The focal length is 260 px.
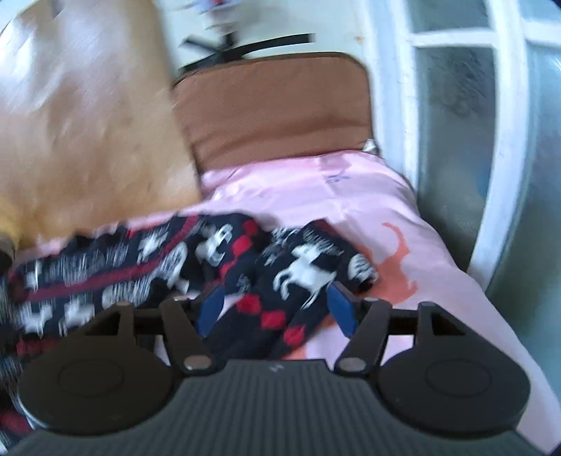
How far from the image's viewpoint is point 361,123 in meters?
0.36

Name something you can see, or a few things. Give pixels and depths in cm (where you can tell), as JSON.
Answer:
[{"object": "brown cushion", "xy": [277, 109], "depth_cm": 34.5}, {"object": "white-framed window", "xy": [456, 105]}]

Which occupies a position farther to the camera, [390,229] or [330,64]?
[330,64]

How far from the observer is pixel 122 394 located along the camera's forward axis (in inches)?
1.60

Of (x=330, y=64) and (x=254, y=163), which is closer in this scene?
(x=330, y=64)

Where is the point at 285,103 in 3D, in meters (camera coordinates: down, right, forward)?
(-0.182, 0.003, 0.342)

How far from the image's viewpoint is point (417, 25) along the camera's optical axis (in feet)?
0.81

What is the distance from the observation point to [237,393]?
0.05 metres

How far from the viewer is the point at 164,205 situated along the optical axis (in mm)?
399

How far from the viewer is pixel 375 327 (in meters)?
0.07

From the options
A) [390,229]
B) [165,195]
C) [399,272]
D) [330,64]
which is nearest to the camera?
[399,272]

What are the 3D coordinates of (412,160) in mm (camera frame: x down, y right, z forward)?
(-113, 205, 369)

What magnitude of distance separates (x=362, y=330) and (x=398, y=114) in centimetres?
39.2

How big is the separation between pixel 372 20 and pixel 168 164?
39.3 cm

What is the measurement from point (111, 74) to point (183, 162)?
7.85 inches

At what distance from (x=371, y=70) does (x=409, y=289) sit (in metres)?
0.32

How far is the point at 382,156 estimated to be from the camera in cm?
39.1

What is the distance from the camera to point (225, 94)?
32.7 centimetres
